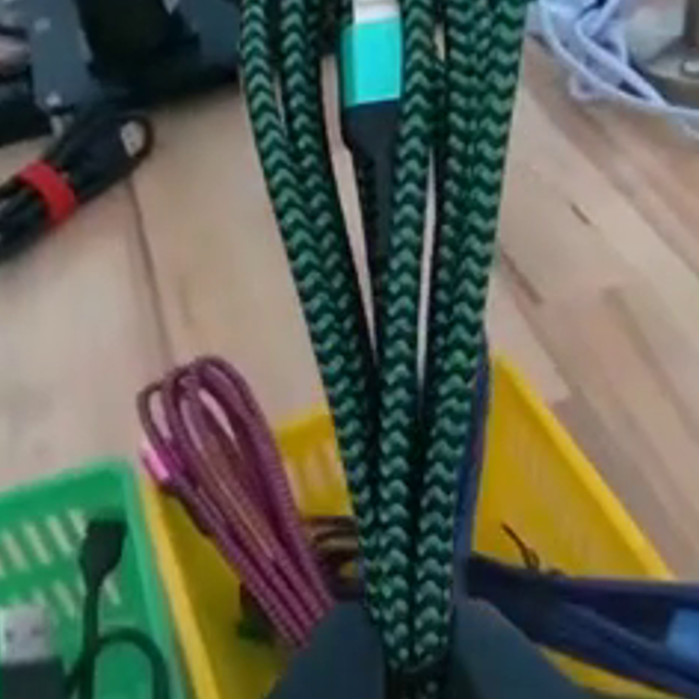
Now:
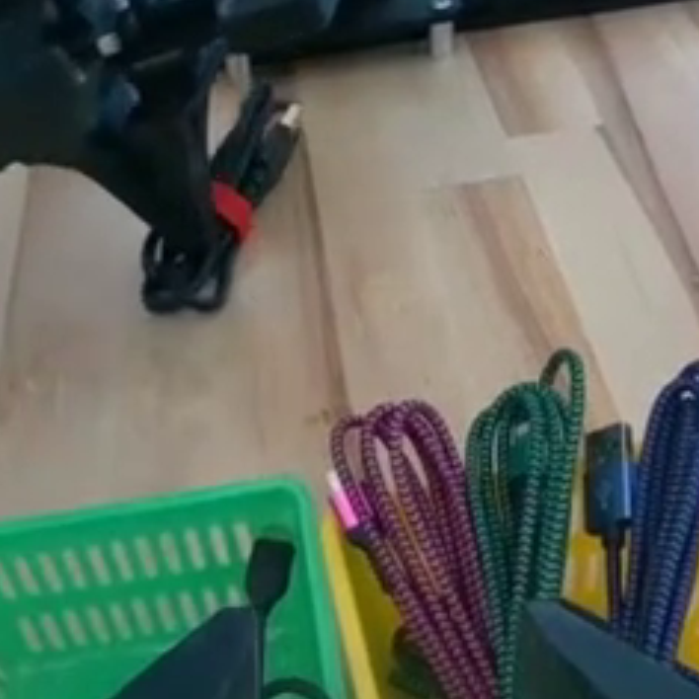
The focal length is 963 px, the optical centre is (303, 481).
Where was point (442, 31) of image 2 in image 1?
hidden
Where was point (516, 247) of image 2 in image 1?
hidden
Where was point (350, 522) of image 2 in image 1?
[163, 476]
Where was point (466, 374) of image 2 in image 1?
[296, 363]
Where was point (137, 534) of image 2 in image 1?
out of view
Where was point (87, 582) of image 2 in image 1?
out of view
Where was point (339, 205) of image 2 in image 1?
[168, 236]
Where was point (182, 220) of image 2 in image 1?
moved
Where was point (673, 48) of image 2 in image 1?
hidden
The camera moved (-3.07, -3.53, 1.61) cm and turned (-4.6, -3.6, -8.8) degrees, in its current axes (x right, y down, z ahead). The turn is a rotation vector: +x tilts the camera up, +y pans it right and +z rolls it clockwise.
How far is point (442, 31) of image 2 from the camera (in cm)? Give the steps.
Same point in image 1: hidden, so can't triangulate
Depth by eye ~ 48.5 cm
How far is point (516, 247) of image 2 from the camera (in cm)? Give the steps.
Same point in image 1: hidden, so can't triangulate
Depth by eye ~ 39.8 cm
